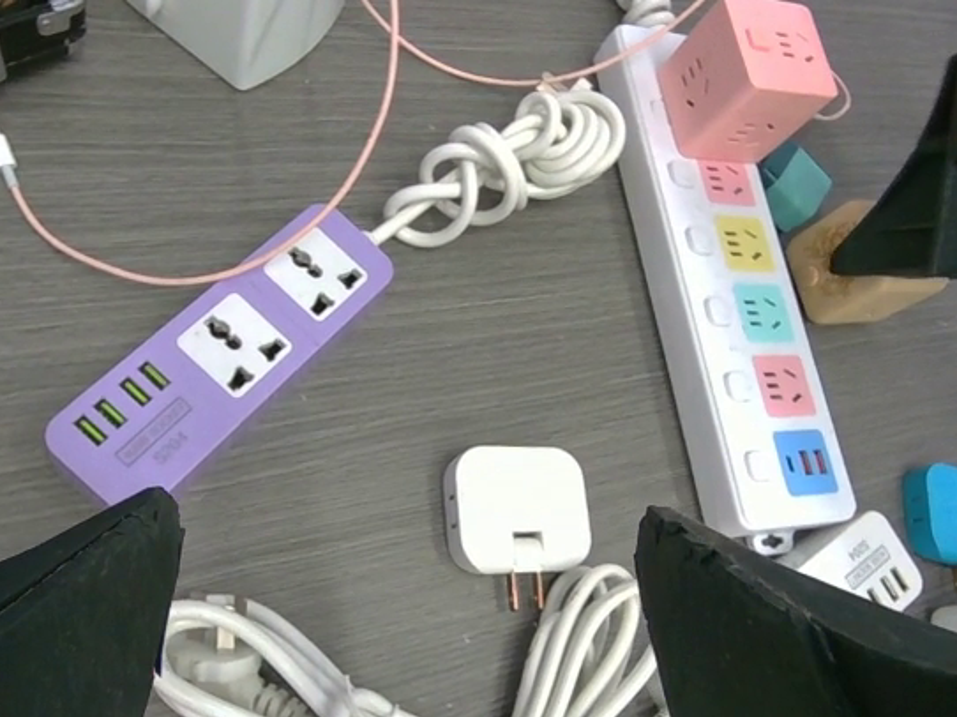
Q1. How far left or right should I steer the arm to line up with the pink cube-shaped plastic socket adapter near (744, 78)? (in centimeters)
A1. right: 16.4 centimeters

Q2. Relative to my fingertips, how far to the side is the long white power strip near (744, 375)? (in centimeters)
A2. right: 16.8 centimeters

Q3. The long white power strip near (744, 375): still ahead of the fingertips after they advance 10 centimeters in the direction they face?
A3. yes

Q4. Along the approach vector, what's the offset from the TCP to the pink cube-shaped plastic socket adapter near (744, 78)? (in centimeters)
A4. approximately 29.4 centimeters

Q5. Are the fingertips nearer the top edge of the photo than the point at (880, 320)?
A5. no

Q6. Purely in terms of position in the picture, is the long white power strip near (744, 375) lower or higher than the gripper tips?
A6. higher

